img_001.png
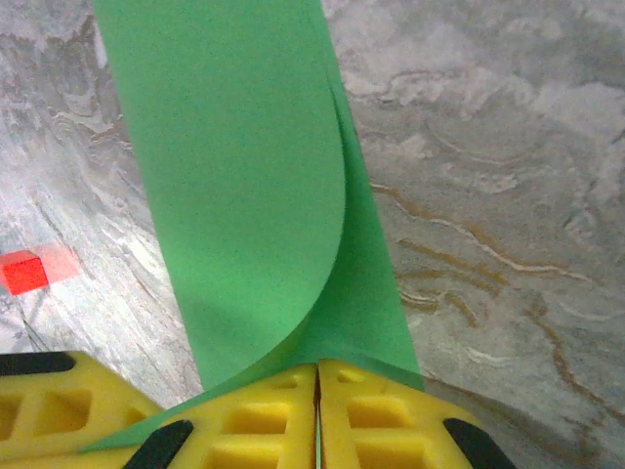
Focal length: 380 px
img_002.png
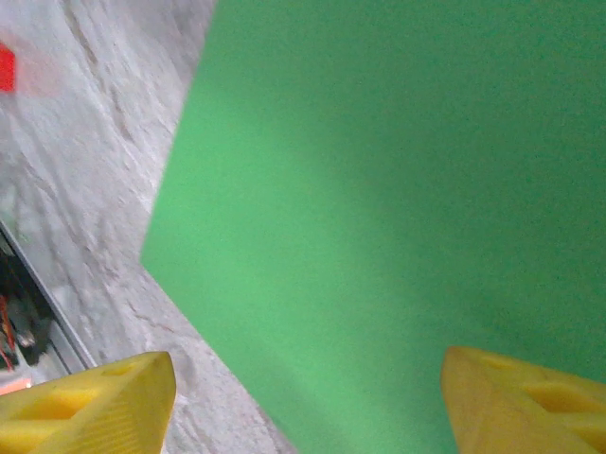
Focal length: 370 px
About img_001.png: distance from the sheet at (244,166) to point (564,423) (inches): 4
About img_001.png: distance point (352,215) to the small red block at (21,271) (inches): 16
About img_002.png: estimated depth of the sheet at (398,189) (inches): 5
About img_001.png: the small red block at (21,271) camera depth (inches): 14
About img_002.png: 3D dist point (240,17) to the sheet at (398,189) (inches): 4
